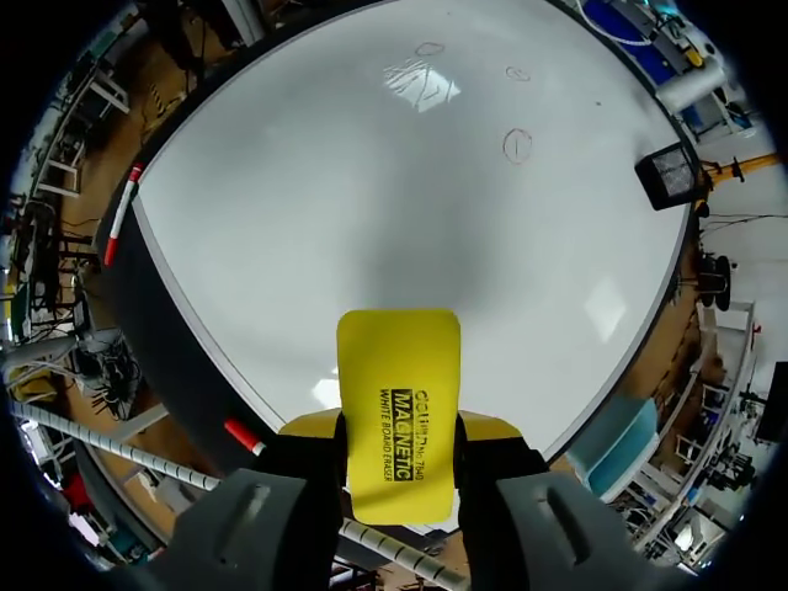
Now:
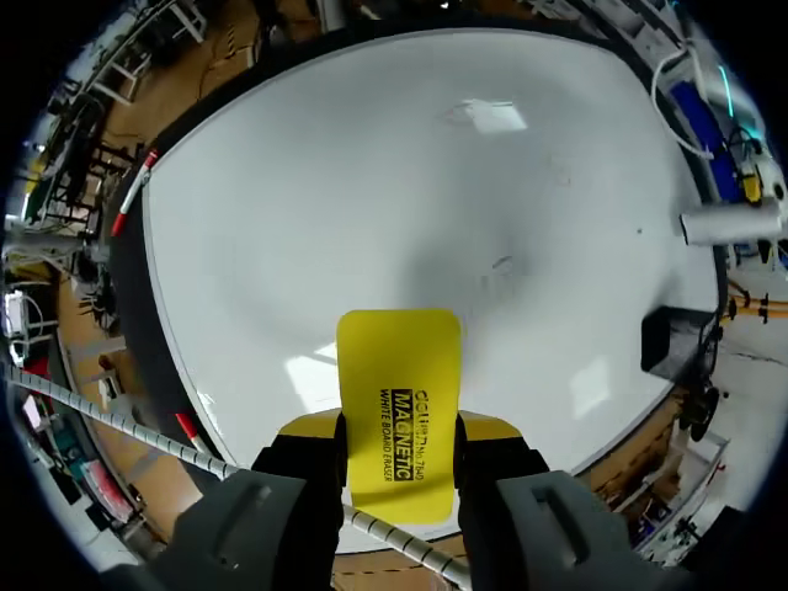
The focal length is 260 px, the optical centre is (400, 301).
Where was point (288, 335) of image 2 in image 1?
[346, 246]
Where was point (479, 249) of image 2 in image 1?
[488, 127]
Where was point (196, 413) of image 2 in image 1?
[249, 408]
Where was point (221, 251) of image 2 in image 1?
[244, 201]
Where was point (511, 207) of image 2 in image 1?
[496, 97]
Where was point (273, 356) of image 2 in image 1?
[334, 277]
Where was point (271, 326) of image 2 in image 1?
[323, 245]
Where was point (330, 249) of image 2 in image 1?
[364, 155]
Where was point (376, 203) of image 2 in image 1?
[391, 113]
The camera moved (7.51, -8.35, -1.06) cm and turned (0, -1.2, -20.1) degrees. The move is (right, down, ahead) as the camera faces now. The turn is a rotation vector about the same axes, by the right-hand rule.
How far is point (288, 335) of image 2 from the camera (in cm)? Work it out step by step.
Match in image 1: (346, 246)
Lens distortion: too large to triangulate
Depth ≈ 20.7 cm
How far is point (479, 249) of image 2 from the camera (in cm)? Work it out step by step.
Match in image 1: (488, 127)
Lens distortion: too large to triangulate
Depth ≈ 20.6 cm
